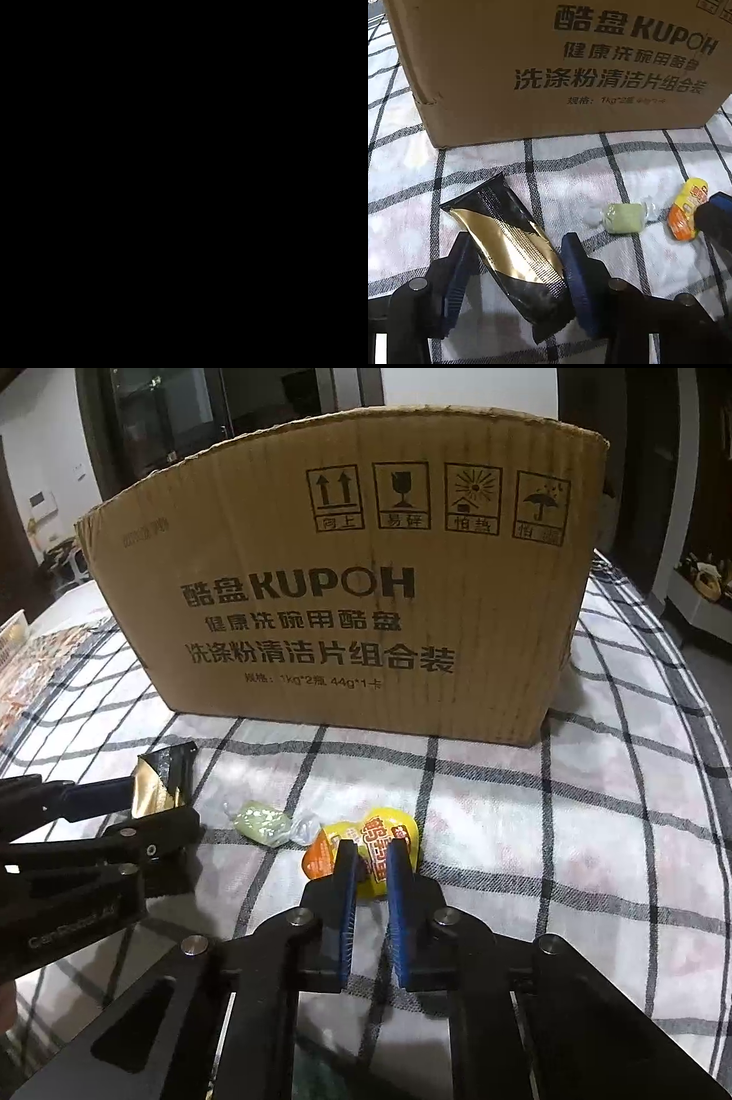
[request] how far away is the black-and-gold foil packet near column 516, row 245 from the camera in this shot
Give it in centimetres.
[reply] 11.5 cm
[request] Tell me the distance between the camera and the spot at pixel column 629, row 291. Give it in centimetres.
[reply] 7.8 cm
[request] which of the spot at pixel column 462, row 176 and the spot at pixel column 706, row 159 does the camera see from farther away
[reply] the spot at pixel column 706, row 159
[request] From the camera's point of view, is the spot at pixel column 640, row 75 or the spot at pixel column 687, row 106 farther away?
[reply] the spot at pixel column 687, row 106
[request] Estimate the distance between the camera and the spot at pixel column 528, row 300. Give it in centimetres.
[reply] 10.6 cm
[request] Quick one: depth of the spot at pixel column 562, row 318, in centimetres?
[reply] 10.3 cm
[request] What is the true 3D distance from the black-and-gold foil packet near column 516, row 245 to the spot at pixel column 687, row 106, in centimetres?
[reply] 15.8 cm
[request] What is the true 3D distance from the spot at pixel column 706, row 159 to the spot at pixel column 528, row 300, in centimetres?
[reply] 18.3 cm
